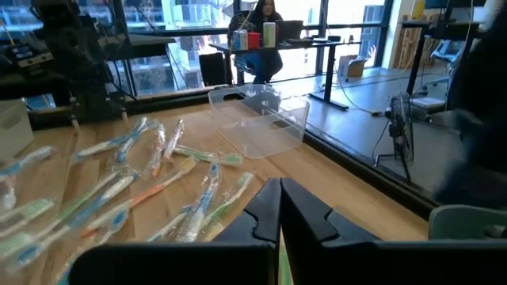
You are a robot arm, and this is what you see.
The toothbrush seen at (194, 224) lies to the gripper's left.
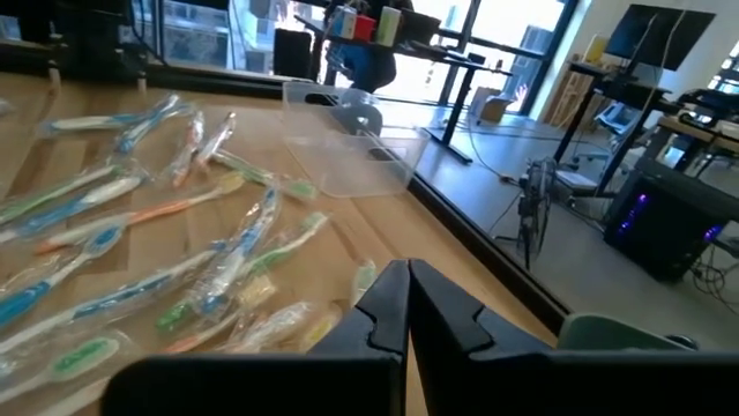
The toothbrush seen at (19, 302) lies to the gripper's left.
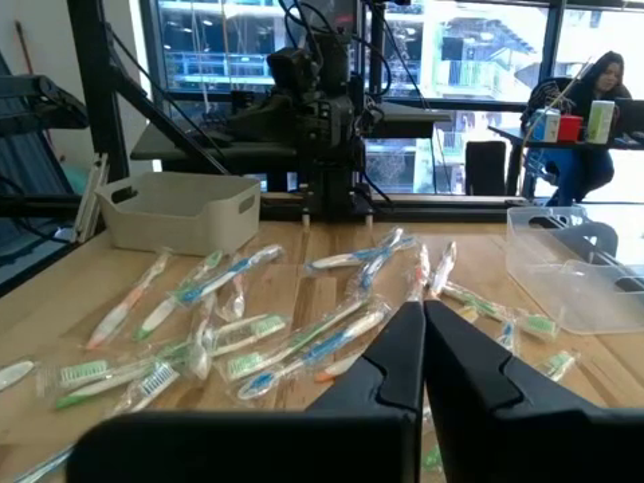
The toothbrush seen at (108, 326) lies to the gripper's left.
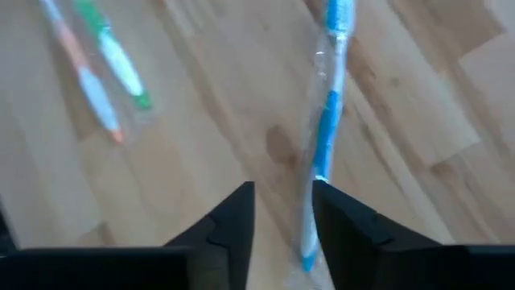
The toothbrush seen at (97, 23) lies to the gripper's left.
